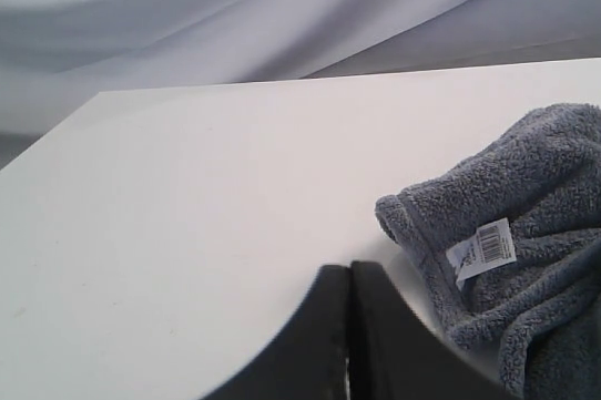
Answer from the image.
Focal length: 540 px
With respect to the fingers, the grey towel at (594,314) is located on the right.
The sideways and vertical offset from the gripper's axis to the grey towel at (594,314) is 117 mm to the right and 80 mm down.
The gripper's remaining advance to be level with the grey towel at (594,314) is 122 mm.
